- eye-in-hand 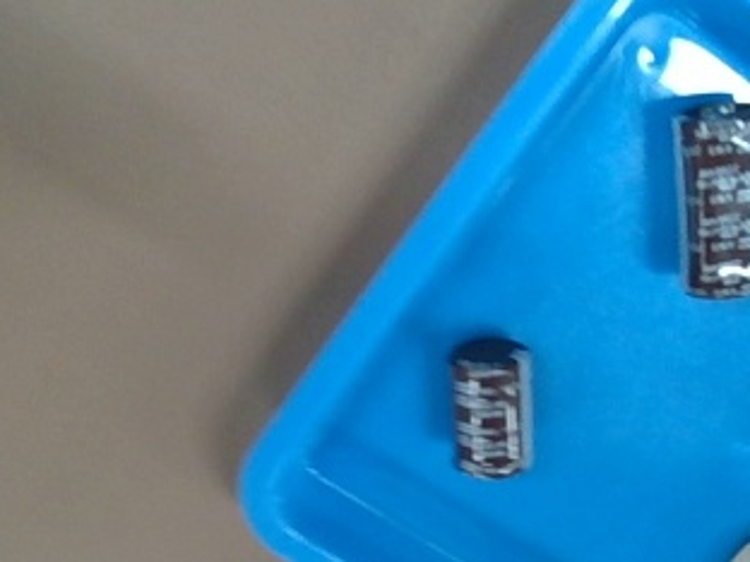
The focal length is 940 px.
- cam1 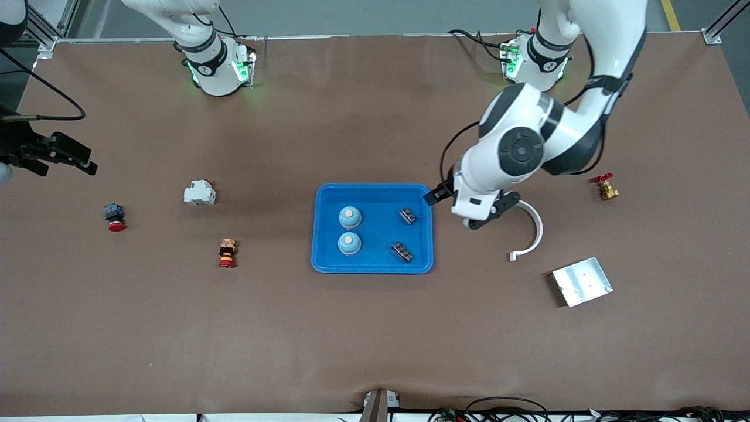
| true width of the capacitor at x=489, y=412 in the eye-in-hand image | 2.8 cm |
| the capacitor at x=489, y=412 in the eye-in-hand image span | 5.2 cm |
